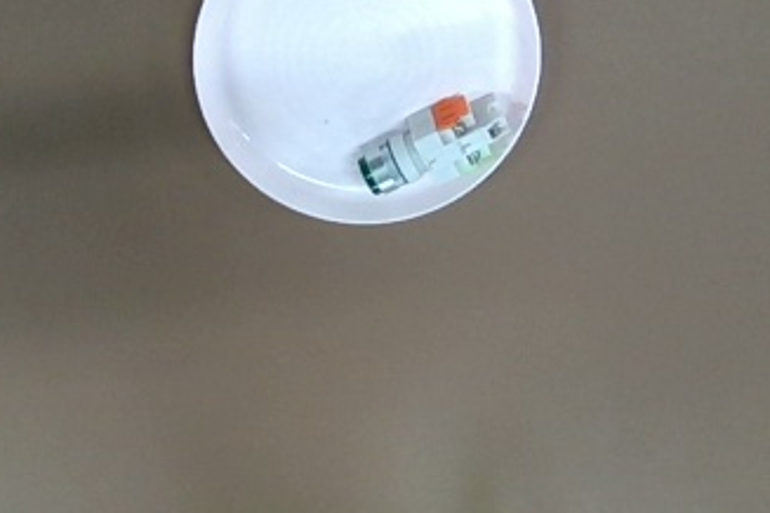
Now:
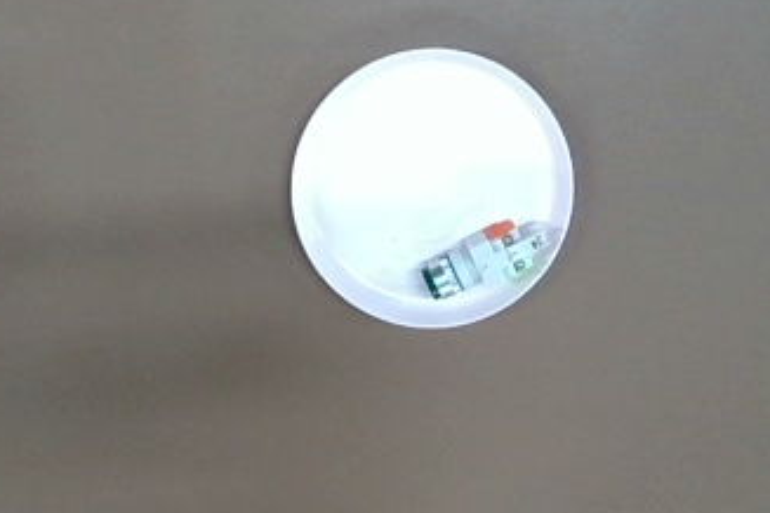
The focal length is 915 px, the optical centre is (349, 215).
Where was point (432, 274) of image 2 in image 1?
[370, 167]
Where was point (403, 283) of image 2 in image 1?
[339, 171]
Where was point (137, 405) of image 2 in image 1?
[48, 311]
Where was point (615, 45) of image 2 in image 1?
out of view
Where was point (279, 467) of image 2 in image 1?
[213, 363]
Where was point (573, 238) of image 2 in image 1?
[539, 115]
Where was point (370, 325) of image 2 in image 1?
[304, 224]
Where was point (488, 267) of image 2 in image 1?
[436, 161]
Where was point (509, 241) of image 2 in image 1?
[462, 130]
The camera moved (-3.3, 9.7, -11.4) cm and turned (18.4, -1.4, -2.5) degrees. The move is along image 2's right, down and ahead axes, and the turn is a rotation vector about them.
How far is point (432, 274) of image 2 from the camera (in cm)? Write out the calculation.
Same point in image 1: (370, 167)
Lens distortion: small
Corrected for the turn = (370, 167) rotated by (-18.4, 1.4, 2.5) degrees = (389, 469)
Disparity in y = 469 - 274 = 195 px
Pixels from centre = 469 - 215 = 254 px
Depth = (focal length × move down - pixels from centre × move ahead) / disparity = (915 × 9.7 - 254 × (-11.4)) / 195 = (8875.5 - (-2895.6)) / 195 = 11771.1 / 195 = 60.4 cm
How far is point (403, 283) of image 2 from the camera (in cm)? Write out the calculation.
Same point in image 1: (339, 171)
Lens distortion: small
Corrected for the turn = (339, 171) rotated by (-18.4, 1.4, 2.5) degrees = (357, 471)
Disparity in y = 471 - 283 = 188 px
Pixels from centre = 471 - 215 = 256 px
Depth = (focal length × move down - pixels from centre × move ahead) / disparity = (915 × 9.7 - 256 × (-11.4)) / 188 = (8875.5 - (-2918.4)) / 188 = 11793.9 / 188 = 62.7 cm
